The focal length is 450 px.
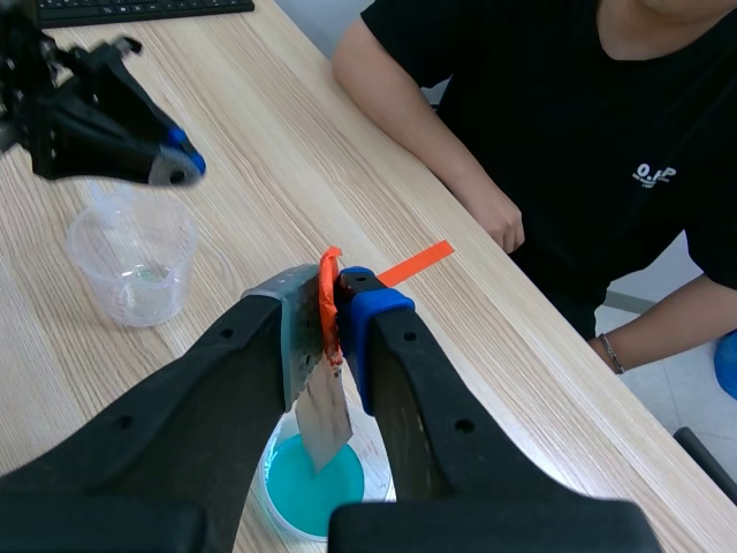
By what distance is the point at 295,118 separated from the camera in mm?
606

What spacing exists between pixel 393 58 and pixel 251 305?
596 millimetres

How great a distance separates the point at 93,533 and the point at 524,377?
1.636 ft

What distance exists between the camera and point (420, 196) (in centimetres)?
59.5

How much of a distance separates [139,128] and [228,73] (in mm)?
377

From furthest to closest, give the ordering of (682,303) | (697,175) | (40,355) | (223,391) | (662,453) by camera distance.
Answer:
1. (682,303)
2. (697,175)
3. (662,453)
4. (40,355)
5. (223,391)

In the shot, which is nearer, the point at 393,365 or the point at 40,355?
the point at 393,365

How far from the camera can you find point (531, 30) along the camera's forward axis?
1.810 ft

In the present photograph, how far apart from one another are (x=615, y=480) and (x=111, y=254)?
0.557m

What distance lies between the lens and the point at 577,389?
0.508 meters

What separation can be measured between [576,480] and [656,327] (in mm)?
290

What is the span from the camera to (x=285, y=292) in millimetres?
104

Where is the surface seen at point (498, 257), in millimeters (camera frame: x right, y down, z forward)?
(156, -21, 577)

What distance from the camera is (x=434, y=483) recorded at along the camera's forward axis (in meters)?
0.062

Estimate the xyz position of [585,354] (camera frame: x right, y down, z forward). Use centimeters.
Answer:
(25.2, 9.6, 53.8)

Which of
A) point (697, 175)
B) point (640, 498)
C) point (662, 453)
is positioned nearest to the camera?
point (640, 498)

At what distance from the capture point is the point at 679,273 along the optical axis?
1316 mm

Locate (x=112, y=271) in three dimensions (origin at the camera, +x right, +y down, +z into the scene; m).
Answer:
(-0.250, -0.003, 0.425)

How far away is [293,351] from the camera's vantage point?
10.8 cm

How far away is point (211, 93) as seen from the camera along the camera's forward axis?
1.922 ft

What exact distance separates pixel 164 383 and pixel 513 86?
0.623 m

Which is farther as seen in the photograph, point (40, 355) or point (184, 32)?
point (184, 32)

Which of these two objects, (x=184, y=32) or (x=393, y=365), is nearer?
(x=393, y=365)
